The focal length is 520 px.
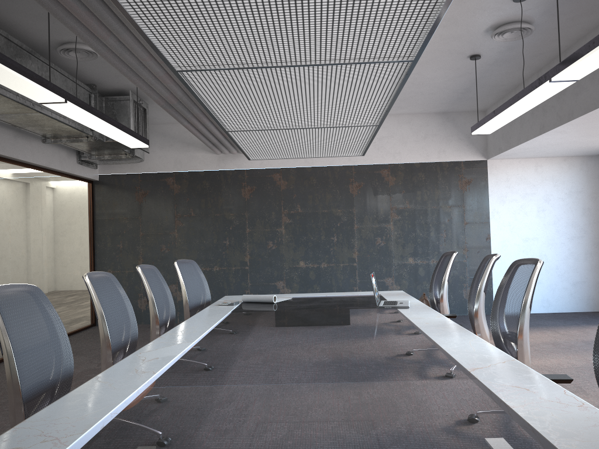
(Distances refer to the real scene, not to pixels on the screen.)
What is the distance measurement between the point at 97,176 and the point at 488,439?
8393mm

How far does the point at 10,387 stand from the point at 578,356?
5.33 m

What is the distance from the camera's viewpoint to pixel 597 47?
3.24 m

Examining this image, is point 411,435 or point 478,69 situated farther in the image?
point 478,69

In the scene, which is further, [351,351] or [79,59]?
[79,59]

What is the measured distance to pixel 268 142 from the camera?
206 inches

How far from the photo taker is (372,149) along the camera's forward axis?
28.3ft

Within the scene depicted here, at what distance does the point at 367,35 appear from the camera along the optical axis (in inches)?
99.9

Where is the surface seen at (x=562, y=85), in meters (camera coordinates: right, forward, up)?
(2.02, 3.99, 1.07)

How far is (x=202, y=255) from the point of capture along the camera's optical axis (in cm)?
867

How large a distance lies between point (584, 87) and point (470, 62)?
4.18 ft

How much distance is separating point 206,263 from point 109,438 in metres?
7.16

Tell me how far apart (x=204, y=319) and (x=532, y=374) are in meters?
2.46

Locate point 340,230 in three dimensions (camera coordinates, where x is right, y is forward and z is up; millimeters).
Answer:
(684, 8605, -102)

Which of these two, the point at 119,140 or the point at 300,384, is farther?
the point at 119,140

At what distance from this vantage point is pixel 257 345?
114 inches

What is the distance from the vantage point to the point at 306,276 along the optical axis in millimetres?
8604

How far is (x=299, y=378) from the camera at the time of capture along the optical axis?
218 centimetres

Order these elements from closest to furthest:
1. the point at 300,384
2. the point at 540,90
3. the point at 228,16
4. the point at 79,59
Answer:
the point at 300,384 < the point at 228,16 < the point at 540,90 < the point at 79,59

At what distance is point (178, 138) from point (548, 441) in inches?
318

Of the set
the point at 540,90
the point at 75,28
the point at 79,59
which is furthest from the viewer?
the point at 79,59

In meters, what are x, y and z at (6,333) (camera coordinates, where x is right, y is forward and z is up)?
(-1.24, 2.19, -0.46)

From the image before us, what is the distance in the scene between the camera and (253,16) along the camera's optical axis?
227cm
